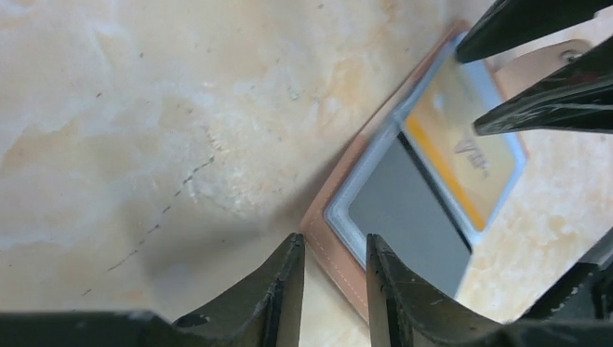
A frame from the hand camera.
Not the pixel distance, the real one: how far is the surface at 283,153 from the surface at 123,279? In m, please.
0.072 m
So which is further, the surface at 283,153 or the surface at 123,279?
the surface at 283,153
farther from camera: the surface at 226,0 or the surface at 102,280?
the surface at 226,0
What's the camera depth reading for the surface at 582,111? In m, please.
0.164 m
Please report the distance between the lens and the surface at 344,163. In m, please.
0.171 m
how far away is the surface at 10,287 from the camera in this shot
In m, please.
0.115 m
